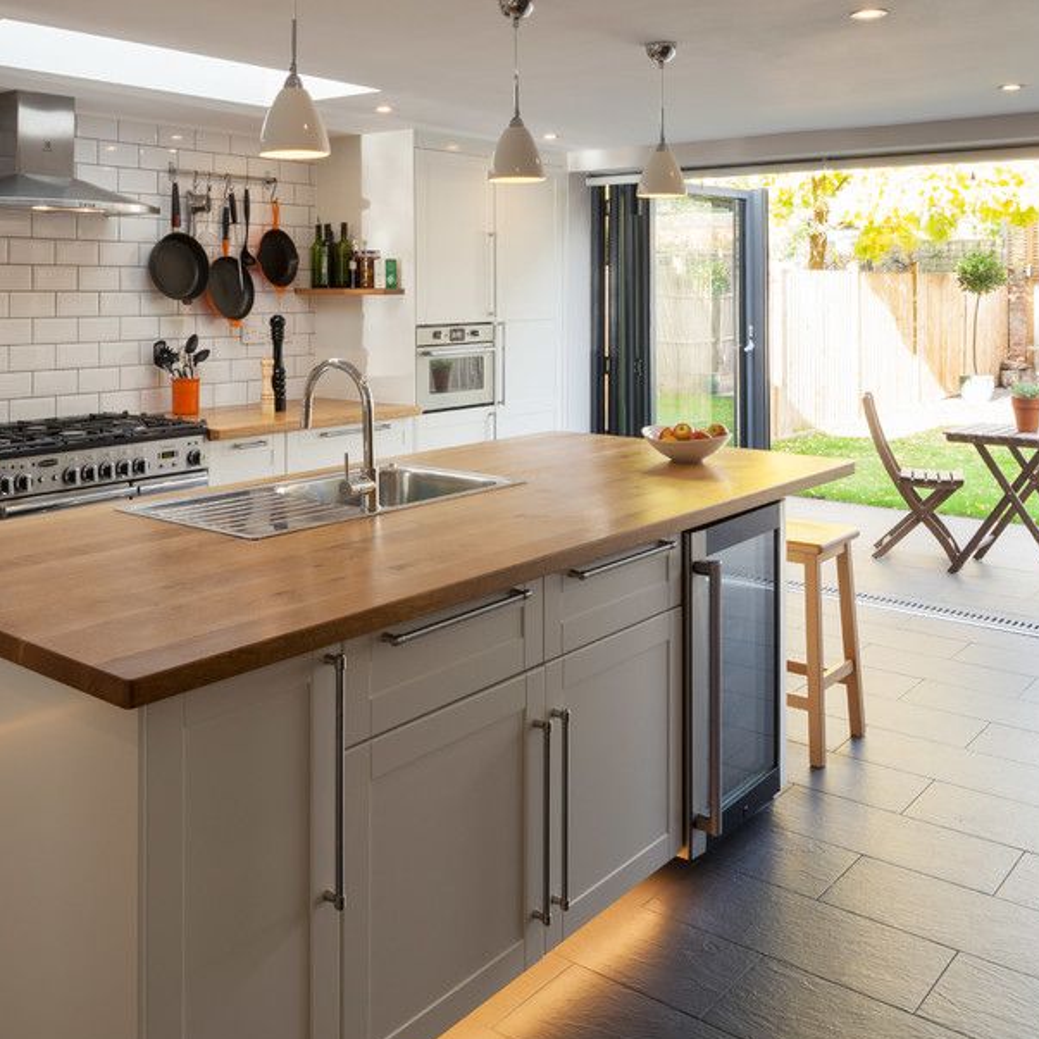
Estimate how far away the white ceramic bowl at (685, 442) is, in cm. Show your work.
Endpoints: (643, 434), (729, 437)
Actual size ≈ 25.8 cm
Apparent size = √((729 - 643)² + (437 - 434)²) = 86 px
Focal length ≈ 1160 px
Depth = focal length · actual size / apparent size = 1160 · 25.8 / 86 = 348.0 cm
